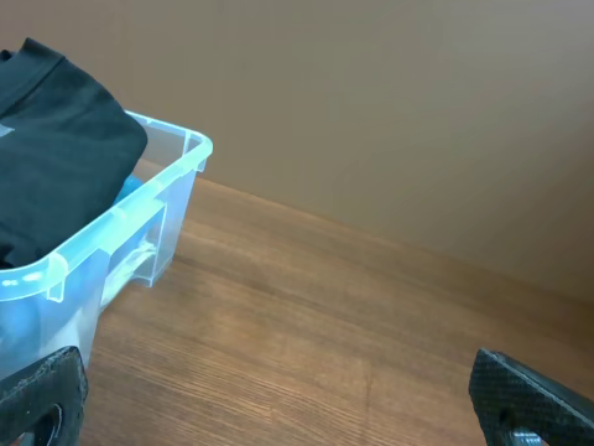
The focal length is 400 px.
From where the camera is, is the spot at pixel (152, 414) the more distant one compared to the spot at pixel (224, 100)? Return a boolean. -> False
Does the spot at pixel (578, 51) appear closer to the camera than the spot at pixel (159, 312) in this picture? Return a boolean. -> False
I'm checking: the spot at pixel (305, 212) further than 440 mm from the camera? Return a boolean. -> True
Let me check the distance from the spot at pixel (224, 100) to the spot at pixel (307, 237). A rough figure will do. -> 233 mm
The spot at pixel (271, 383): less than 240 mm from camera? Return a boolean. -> False
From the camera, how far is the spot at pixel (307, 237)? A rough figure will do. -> 569 mm
